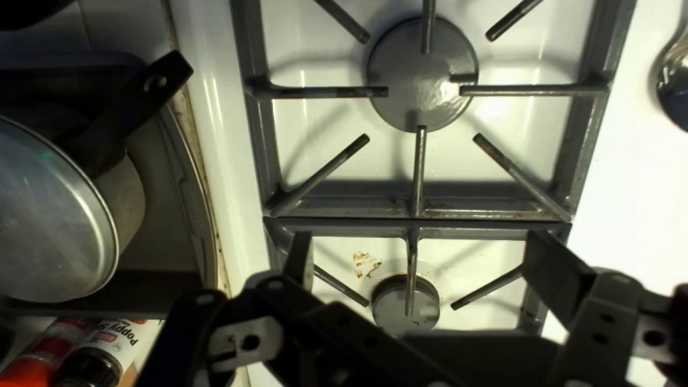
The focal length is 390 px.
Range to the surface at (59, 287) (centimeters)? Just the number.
30.4

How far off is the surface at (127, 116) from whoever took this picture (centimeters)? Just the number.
24.2

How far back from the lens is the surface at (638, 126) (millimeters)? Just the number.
286

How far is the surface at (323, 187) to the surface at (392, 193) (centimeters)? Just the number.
6.1

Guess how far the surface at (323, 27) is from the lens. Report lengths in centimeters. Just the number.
29.0

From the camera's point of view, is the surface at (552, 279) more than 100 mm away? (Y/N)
Y.

